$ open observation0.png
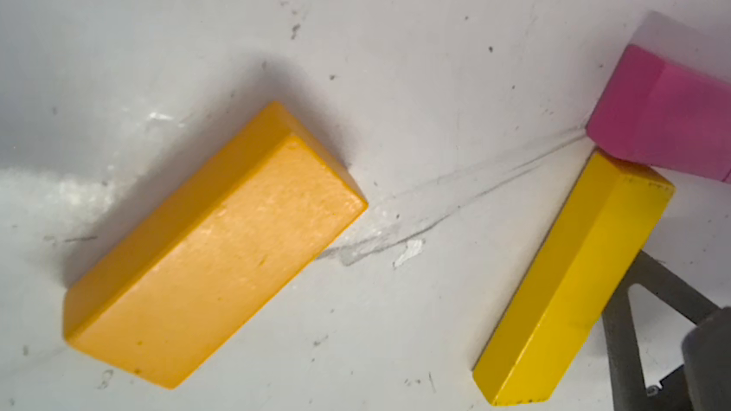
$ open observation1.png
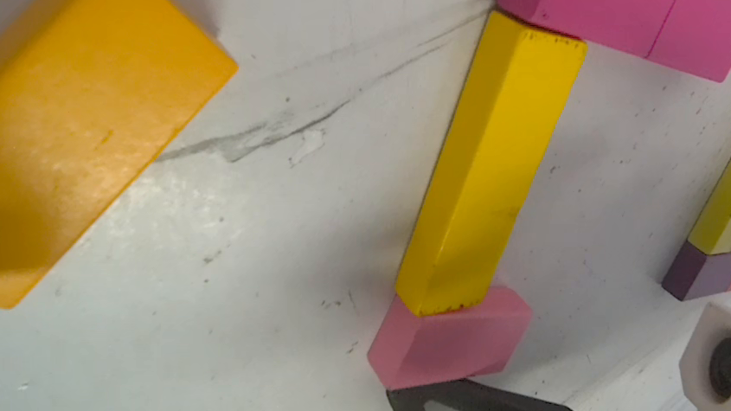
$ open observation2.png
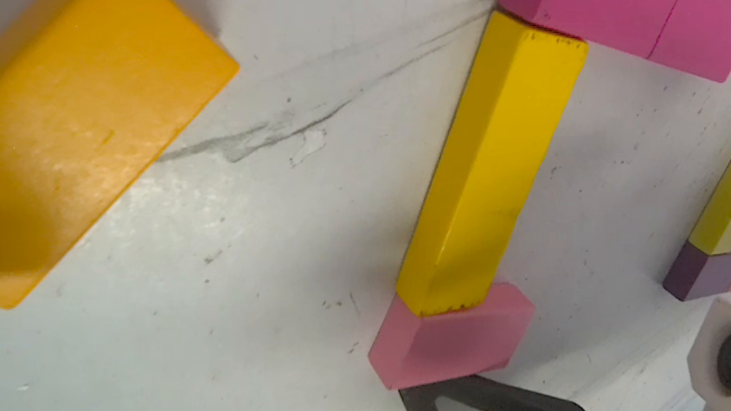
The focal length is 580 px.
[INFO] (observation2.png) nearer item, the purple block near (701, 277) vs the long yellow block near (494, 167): The long yellow block.
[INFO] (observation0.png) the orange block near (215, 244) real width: 31 mm.
